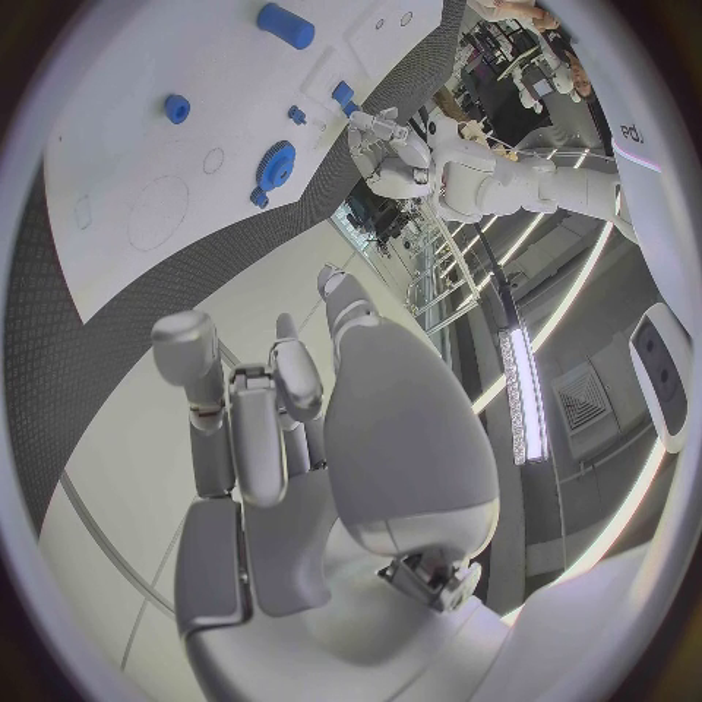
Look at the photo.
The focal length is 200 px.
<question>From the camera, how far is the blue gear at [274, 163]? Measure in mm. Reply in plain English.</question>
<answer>From the lens, the blue gear at [274, 163] is about 192 mm away.</answer>
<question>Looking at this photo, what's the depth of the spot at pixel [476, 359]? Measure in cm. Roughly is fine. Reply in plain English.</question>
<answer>The spot at pixel [476, 359] appears at a camera distance of 206 cm.</answer>
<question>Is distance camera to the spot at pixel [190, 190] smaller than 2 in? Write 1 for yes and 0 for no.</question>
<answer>0</answer>
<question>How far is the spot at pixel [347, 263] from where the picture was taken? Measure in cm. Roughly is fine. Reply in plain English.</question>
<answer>The z-distance from the camera to the spot at pixel [347, 263] is 104 cm.</answer>
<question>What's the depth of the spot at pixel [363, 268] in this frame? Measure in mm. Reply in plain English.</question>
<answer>The spot at pixel [363, 268] sits 1087 mm from the camera.</answer>
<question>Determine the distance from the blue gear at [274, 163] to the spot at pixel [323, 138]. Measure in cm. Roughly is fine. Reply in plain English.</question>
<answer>Straight-line distance, the blue gear at [274, 163] to the spot at pixel [323, 138]: 12 cm.</answer>
